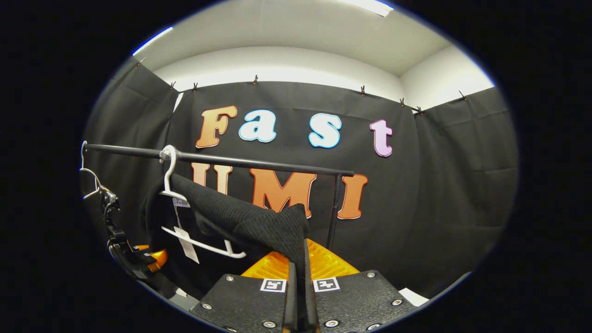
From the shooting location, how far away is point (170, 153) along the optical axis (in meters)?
0.21

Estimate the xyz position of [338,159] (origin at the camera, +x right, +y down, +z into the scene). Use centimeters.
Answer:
(25.5, -7.2, 88.8)

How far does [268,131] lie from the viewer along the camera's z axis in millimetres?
895

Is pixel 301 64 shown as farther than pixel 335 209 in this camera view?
Yes

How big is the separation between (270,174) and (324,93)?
2.501ft

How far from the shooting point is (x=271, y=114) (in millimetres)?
908

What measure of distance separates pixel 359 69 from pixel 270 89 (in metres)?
1.12

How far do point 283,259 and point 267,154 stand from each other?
2.689 ft

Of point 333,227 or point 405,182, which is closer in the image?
point 333,227

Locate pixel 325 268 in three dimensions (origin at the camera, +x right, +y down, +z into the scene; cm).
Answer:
(2.1, 8.2, 8.4)

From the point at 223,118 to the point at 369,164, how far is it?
107.4 centimetres

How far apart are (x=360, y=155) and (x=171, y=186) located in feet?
3.17

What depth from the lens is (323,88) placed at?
0.95 m

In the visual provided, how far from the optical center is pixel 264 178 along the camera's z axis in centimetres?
86.4

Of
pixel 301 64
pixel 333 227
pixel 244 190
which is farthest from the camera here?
pixel 301 64

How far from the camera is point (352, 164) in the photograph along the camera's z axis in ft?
2.93

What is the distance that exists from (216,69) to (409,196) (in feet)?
7.20

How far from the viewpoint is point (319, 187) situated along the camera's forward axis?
87.9 centimetres

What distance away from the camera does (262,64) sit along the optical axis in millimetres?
1056

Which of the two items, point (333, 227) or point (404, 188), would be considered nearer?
point (333, 227)

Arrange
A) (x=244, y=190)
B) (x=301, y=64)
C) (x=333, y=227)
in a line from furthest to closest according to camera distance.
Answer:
(x=301, y=64)
(x=244, y=190)
(x=333, y=227)

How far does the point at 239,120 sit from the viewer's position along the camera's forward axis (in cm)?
90.6

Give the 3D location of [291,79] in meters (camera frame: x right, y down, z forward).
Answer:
(-0.054, -0.862, 1.034)
